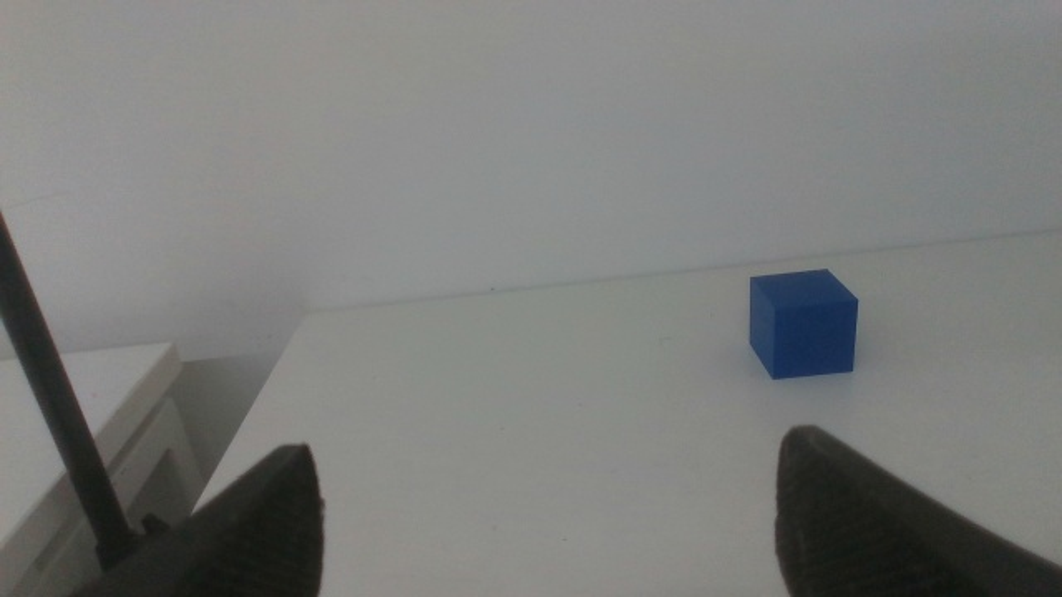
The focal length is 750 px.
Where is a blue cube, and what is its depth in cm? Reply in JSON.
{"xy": [802, 304], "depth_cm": 45.8}
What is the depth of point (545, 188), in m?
0.613
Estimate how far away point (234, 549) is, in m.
0.088
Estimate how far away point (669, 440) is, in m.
0.436
